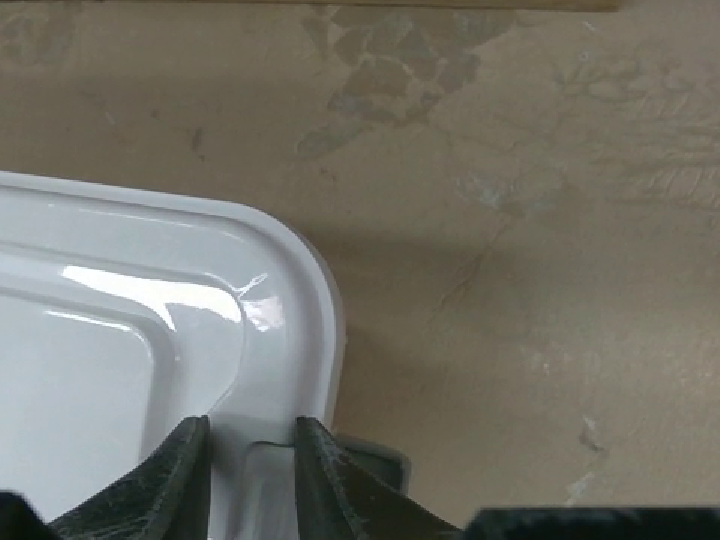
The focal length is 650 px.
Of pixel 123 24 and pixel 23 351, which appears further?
pixel 123 24

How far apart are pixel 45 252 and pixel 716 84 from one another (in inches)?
10.53

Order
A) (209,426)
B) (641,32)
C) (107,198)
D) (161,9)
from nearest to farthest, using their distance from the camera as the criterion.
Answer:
1. (209,426)
2. (107,198)
3. (641,32)
4. (161,9)

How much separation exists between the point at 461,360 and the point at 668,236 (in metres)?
0.10

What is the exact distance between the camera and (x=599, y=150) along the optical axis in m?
0.29

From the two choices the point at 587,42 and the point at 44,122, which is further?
the point at 44,122

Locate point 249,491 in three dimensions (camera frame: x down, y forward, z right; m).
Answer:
(0.050, 0.144, -0.025)

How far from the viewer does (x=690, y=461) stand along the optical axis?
0.910ft

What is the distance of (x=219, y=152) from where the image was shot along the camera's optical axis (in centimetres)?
32.0

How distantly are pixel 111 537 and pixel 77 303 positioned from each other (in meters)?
0.10

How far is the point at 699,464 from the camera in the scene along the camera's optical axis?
27.7 centimetres

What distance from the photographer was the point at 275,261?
146 millimetres

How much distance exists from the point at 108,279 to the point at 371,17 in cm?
21.1

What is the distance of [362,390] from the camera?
0.30m

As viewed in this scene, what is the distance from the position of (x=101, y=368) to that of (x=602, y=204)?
219mm

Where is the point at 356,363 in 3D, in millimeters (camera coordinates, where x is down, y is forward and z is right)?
(43, 302, -3)

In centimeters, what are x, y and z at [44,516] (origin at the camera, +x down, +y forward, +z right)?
(6.3, 15.6, -8.1)

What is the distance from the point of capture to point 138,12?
333 mm

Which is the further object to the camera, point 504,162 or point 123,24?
point 123,24

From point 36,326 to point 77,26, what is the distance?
0.807 feet

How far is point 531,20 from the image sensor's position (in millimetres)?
300

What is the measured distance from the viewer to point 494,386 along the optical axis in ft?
0.96

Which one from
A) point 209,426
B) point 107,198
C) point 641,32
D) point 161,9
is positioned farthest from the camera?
point 161,9
